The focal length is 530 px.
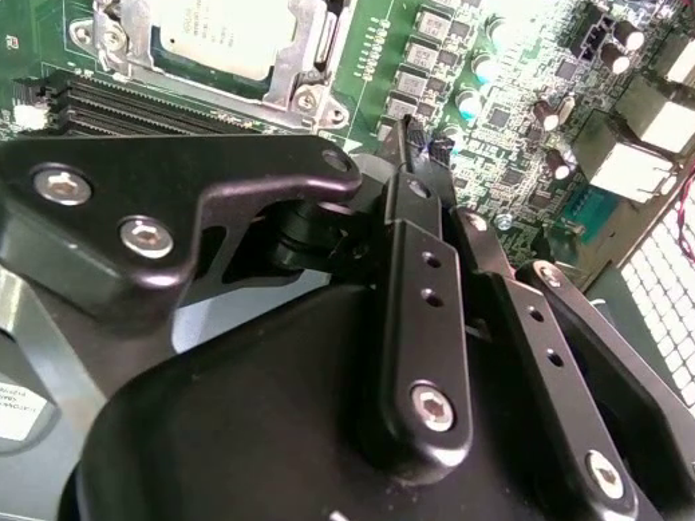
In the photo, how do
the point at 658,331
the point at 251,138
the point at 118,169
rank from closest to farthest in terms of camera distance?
the point at 118,169 < the point at 251,138 < the point at 658,331

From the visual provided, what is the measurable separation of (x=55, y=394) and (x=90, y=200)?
0.091 feet

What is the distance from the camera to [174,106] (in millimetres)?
207

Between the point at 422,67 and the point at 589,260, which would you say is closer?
the point at 422,67

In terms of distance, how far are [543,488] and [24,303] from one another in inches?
3.07

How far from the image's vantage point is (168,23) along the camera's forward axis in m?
0.182

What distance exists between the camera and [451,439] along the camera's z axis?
67 millimetres

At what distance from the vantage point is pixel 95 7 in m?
0.182

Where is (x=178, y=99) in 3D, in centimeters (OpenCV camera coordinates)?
(-6.4, -6.1, 20.6)

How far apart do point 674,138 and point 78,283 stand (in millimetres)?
180

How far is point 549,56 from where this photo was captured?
18.6cm

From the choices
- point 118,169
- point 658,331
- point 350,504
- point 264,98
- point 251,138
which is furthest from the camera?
point 264,98

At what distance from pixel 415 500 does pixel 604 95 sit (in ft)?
0.587

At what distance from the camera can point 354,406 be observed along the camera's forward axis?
0.074 m

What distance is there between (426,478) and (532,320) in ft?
0.150

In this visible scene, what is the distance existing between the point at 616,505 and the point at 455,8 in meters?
0.158

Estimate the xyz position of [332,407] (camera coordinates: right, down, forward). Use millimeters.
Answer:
(-2, 20, 72)

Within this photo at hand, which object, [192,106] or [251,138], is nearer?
[251,138]

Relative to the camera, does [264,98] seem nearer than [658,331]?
No

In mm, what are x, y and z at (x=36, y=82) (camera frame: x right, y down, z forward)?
(-110, -63, 192)

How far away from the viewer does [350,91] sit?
19.9 cm

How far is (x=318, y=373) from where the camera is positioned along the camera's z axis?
0.076 metres

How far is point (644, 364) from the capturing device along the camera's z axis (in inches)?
4.39
